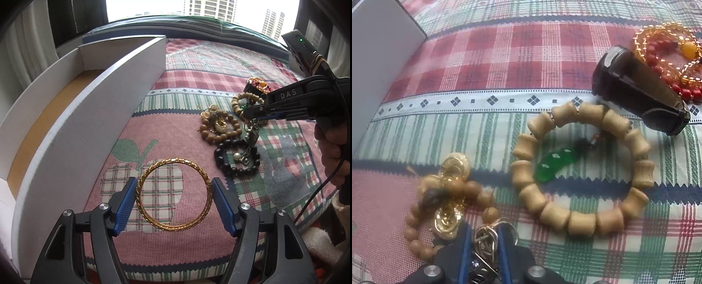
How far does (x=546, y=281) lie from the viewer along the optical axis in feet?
0.215

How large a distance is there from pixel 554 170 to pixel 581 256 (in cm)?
5.7

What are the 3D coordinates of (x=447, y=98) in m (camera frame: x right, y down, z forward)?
(-0.067, -0.039, 0.178)

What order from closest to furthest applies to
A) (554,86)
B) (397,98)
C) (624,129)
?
(624,129), (554,86), (397,98)

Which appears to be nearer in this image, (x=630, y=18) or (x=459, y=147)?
(x=459, y=147)

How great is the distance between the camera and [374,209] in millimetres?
151

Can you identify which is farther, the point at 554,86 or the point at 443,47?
the point at 443,47

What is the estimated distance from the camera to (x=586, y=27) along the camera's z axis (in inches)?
7.20

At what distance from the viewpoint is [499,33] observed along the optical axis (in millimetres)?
198

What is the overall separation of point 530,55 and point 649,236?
0.162 m

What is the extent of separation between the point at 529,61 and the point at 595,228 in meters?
0.137

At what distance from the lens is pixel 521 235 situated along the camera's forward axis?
0.127 meters

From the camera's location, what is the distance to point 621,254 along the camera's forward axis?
0.111m

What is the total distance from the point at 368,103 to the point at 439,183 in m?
0.133

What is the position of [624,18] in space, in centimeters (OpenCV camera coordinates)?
(10.5, -12.6, 18.1)

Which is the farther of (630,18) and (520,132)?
(630,18)

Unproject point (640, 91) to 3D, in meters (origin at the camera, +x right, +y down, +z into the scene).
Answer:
(0.068, -0.031, 0.114)

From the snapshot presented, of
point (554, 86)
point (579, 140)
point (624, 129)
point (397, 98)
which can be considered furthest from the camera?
point (397, 98)

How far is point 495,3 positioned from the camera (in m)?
0.224

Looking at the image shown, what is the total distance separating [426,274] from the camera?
0.202 ft

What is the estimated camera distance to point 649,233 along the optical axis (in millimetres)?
112

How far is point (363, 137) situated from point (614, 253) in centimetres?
25.0

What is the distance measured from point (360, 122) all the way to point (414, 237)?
0.458 ft
